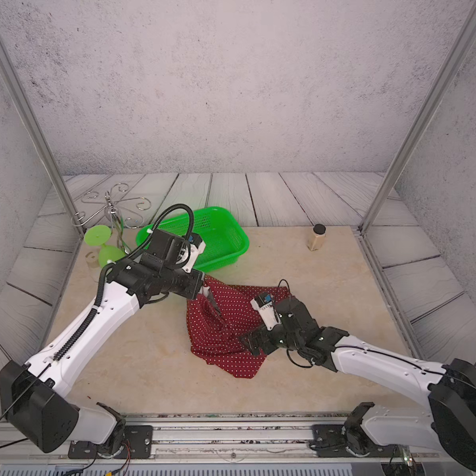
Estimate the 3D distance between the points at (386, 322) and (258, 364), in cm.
45.3
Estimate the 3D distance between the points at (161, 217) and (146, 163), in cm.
53.7
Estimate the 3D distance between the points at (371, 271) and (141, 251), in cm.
90.5
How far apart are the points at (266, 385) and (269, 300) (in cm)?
26.8
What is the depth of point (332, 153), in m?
1.029
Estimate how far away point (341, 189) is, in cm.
113.6
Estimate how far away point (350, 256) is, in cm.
114.2
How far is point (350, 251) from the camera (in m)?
1.170
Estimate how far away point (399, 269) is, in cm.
106.2
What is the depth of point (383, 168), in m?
1.066
